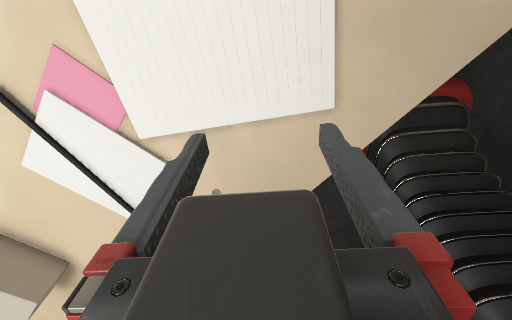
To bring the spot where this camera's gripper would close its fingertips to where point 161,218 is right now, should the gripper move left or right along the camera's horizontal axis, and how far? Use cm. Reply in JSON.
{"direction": "left", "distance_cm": 4.3}

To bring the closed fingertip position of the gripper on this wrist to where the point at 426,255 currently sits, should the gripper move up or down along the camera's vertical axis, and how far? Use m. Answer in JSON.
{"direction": "down", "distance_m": 0.043}

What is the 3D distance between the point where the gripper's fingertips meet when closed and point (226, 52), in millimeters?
200

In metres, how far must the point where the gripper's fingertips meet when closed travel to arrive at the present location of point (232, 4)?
0.21

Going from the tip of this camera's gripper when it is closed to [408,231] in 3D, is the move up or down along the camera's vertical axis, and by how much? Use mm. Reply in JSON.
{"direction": "down", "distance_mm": 39}

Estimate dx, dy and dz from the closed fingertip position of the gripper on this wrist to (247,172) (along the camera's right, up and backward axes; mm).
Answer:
(-20, -38, -256)

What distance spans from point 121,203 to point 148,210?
423 millimetres

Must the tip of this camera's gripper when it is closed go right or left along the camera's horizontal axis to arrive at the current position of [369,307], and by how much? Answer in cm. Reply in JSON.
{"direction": "right", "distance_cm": 1.9}

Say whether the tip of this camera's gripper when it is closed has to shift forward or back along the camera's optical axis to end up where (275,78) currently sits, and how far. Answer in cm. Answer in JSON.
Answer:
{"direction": "forward", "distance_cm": 16.1}

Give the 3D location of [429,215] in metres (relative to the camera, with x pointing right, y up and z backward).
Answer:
(0.498, -0.159, -0.662)

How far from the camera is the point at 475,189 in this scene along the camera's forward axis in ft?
2.29

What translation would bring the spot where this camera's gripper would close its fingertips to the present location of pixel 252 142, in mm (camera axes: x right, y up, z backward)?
(-11, 14, -224)

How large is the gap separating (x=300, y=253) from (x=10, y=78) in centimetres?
50.5

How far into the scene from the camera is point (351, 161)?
0.11 metres

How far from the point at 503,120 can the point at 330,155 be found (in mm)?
1537

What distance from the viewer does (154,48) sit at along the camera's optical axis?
31.1 cm

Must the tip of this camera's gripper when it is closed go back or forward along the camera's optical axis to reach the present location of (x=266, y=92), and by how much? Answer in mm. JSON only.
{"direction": "forward", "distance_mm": 172}

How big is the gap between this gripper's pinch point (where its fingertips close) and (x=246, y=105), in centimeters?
19.5

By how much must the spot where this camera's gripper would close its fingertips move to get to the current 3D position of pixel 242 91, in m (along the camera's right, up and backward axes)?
(-0.024, 0.085, -0.171)

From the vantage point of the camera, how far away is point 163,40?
30.6cm
